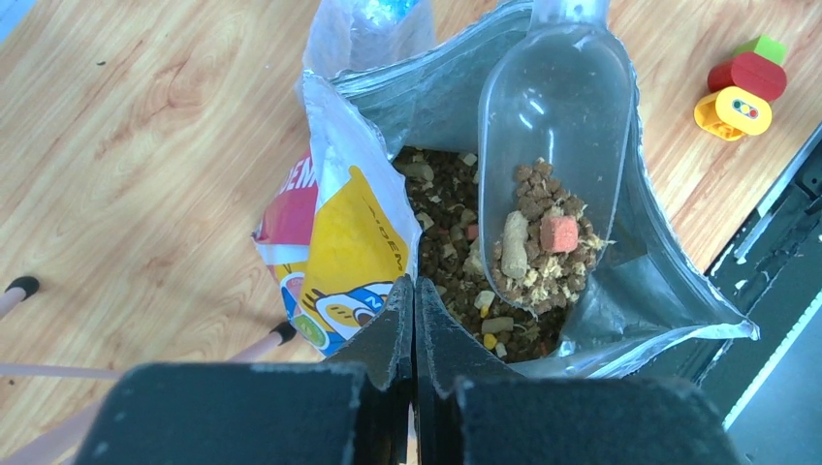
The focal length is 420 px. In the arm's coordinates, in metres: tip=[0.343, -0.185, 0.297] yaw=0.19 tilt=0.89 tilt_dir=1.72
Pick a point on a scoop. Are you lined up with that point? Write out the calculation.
Scoop: at (557, 91)
Where the gripper would land if lowered vertically: (403, 252)
Error right in the picture ≈ 0.059 m
Error up in the picture ≈ 0.077 m
Picture right, in the arm's axes = (cos(yaw), sin(yaw)) = (cos(0.19), sin(0.19)) = (0.982, 0.189)
Picture up, in the arm's axes = (-sin(yaw), cos(yaw)) = (-0.189, 0.982)
Move = error right × picture right + error up × picture up = 0.059 × (0.982, 0.189) + 0.077 × (-0.189, 0.982) = (0.043, 0.087) m
Target = tip + move = (0.343, -0.185) + (0.043, 0.087) = (0.386, -0.098) m
Distance to move = √(0.043² + 0.087²) = 0.097 m
Lined up (within 0.02 m)? 0.097 ≥ 0.02, so no
